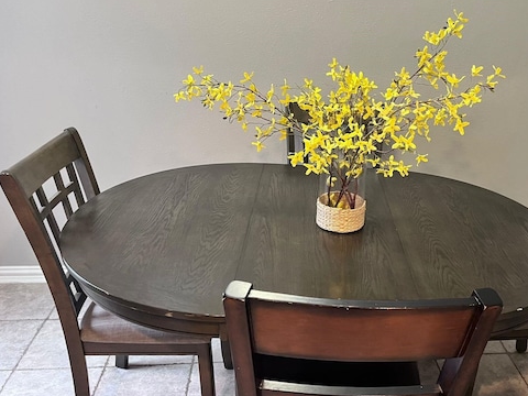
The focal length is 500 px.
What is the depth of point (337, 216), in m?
1.437
